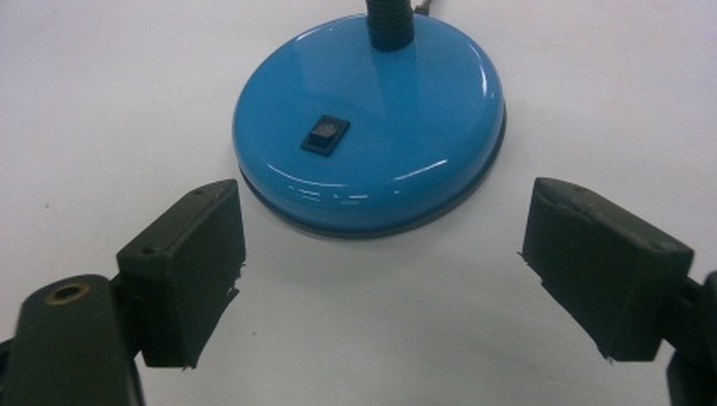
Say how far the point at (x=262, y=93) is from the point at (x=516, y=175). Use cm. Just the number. 13.3
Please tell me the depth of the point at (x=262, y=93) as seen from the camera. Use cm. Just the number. 19.1
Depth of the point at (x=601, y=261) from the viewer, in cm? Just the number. 7.3
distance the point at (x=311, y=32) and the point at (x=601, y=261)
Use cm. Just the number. 19.3
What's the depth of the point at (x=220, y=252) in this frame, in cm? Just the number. 8.3
